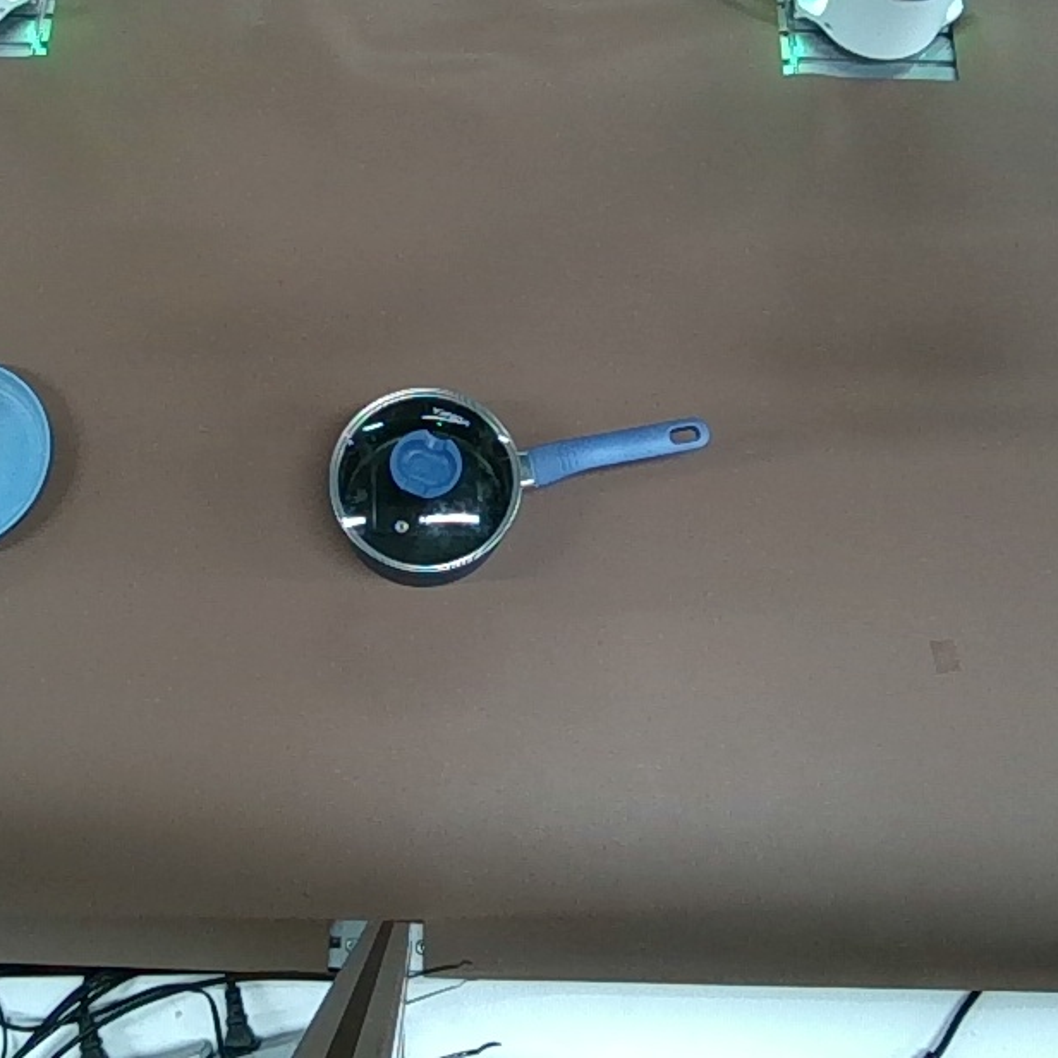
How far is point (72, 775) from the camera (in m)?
1.005
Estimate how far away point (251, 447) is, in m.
1.106
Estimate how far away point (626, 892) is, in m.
0.973
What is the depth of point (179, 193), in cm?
119.8
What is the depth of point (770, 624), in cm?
104.7
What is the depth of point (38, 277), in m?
1.167
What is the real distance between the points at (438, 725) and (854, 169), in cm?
73.8
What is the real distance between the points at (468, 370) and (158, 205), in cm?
37.9
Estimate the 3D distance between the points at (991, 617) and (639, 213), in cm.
52.3
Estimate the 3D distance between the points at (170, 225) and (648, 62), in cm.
56.0
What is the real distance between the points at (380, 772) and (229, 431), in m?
0.359
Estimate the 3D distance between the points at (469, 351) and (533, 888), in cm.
51.1
